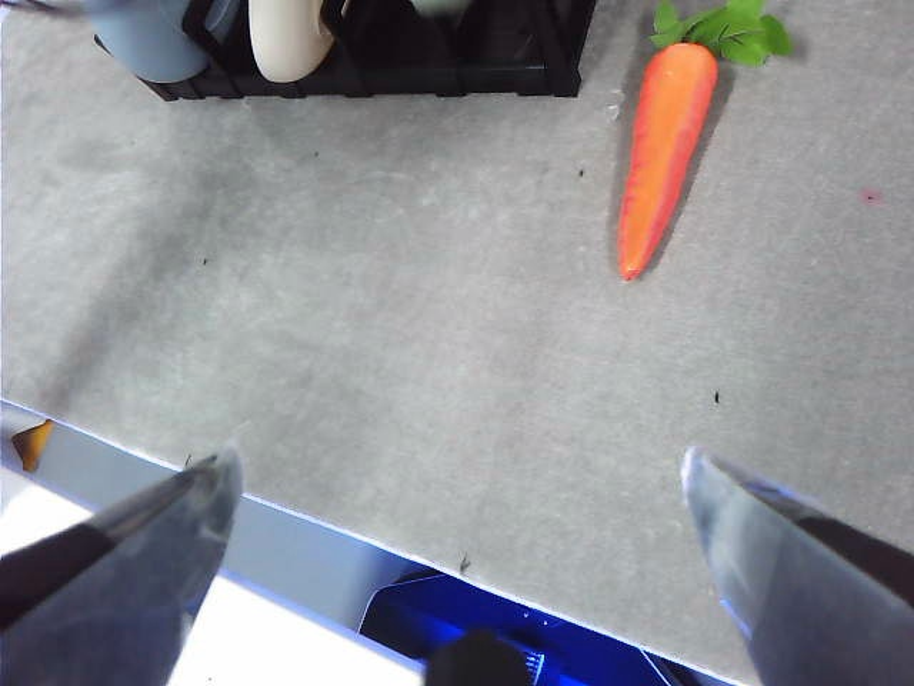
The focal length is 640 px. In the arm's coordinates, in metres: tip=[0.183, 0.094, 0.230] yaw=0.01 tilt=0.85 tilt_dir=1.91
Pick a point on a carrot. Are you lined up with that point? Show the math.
Carrot: at (734, 32)
Where the gripper would land if lowered vertically: (616, 564)
Gap right in the picture ≈ 0.096 m
Gap up in the picture ≈ 0.285 m
Picture right, in the arm's axes = (cos(yaw), sin(yaw)) = (cos(0.01), sin(0.01)) = (1.000, 0.010)
Picture up, in the arm's axes = (-sin(yaw), cos(yaw)) = (-0.010, 1.000)
Move = gap right × picture right + gap up × picture up = 0.096 × (1.000, 0.010) + 0.285 × (-0.010, 1.000) = (0.093, 0.286) m
Target = tip + move = (0.183, 0.094) + (0.093, 0.286) = (0.276, 0.380) m
Length of the move = √(0.093² + 0.286²) = 0.301 m
Lined up (within 0.02 m)? 0.301 ≥ 0.02, so no
